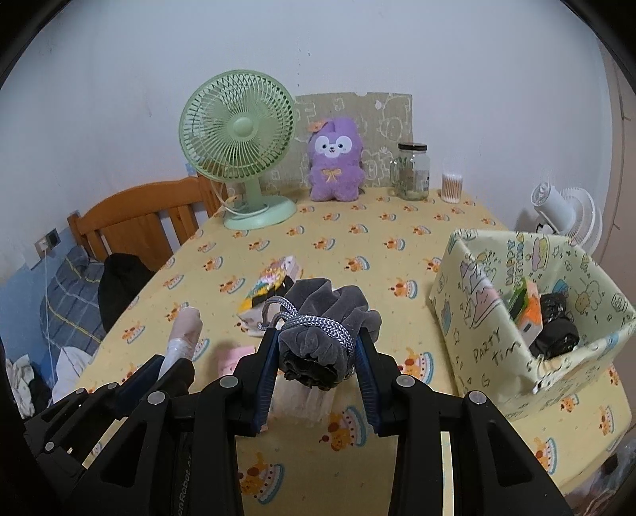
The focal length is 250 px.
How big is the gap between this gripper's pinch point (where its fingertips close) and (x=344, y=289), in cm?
3.1

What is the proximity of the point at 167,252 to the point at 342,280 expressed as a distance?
31.09 inches

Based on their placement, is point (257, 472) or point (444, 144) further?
point (444, 144)

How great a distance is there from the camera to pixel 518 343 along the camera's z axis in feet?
0.312

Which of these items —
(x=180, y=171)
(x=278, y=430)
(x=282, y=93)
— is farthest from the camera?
(x=180, y=171)

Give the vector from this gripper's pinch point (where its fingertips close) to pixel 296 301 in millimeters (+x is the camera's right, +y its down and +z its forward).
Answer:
(-12, -22, 3)

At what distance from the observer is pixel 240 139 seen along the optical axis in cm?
35.1

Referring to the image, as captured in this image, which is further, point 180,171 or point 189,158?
point 180,171

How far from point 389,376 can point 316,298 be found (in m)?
0.054

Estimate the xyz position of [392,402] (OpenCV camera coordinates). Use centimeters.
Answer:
(2.5, 4.3, 7.0)

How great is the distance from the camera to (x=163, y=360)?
131mm

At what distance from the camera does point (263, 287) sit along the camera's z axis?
0.239m

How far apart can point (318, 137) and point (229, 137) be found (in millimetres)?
269

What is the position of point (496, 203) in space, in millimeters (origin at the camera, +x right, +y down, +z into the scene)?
(593, -230, 623)

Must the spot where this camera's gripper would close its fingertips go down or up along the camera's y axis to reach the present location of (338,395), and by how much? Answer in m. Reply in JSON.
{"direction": "down", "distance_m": 0.066}

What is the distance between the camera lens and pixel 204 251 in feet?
1.421

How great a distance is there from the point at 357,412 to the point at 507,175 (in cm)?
81.8

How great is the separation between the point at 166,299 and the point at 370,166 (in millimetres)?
587

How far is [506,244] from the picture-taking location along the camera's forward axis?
190mm

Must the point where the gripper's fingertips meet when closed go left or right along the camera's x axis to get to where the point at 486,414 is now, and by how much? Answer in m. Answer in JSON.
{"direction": "right", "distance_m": 0.052}

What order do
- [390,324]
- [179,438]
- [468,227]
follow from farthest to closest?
[468,227] > [390,324] > [179,438]

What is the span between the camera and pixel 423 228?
0.423 meters

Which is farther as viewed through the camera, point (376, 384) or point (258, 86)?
point (258, 86)

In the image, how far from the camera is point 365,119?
1.794 ft

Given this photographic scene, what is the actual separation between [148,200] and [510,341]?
95.1 centimetres

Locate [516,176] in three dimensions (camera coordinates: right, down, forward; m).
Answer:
(0.658, -0.318, 0.553)

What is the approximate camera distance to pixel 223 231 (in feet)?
1.640
